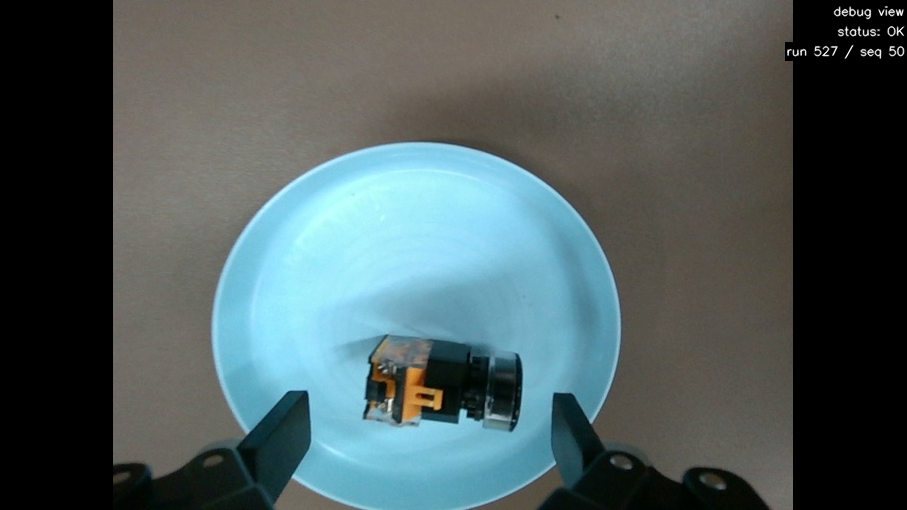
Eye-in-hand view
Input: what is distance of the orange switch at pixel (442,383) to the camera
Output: Around 17.0 centimeters.
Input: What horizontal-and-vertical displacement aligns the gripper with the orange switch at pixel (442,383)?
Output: 0.5 centimeters right and 1.1 centimeters up, roughly.
